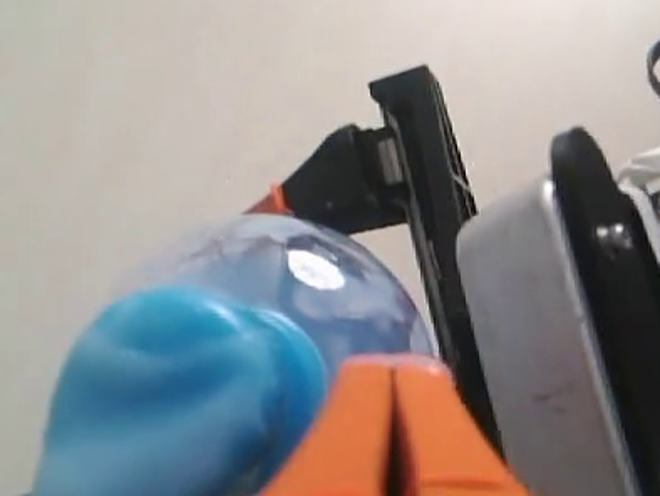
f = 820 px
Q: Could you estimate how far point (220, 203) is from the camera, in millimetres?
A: The depth is 392 millimetres.
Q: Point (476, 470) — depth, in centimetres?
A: Somewhere near 8.8 centimetres.
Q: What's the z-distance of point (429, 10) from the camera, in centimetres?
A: It's 43.5 centimetres away.
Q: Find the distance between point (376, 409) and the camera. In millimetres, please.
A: Its depth is about 100 millimetres.
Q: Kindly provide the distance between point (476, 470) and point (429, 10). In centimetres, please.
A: Around 38.1 centimetres.
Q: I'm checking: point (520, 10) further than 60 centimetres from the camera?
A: No.
